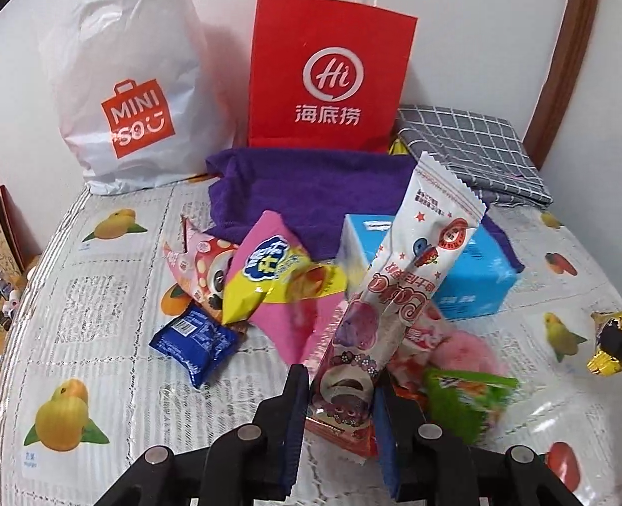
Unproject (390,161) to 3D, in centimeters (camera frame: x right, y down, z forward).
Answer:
(12.3, -14.8, 46.8)

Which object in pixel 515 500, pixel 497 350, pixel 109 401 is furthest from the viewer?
pixel 497 350

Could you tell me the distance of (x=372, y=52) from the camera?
0.367m

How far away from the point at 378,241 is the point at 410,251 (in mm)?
153

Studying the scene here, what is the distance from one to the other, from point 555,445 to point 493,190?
1.354 feet

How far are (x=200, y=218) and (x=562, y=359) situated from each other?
0.436 m

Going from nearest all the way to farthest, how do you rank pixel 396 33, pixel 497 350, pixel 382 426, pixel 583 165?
pixel 382 426, pixel 497 350, pixel 396 33, pixel 583 165

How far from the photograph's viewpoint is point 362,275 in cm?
23.6

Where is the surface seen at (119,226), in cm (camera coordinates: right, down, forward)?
(-23.7, -4.0, 32.9)

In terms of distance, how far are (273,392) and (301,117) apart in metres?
0.372

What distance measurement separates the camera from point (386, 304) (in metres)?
0.102

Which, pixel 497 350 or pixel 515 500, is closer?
pixel 515 500

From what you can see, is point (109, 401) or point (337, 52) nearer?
point (109, 401)

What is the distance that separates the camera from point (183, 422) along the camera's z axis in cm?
17.4

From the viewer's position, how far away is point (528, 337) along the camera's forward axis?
0.253 meters

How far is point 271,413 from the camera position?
8.0cm

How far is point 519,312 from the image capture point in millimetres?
279

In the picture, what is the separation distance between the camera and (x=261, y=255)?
0.715 feet

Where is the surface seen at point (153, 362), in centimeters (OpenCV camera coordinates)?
(-12.3, 8.0, 20.5)

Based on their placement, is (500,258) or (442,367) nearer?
(442,367)

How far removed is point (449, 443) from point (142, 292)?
10.88 inches

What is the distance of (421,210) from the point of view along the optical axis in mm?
93

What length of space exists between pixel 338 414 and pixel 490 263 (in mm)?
212
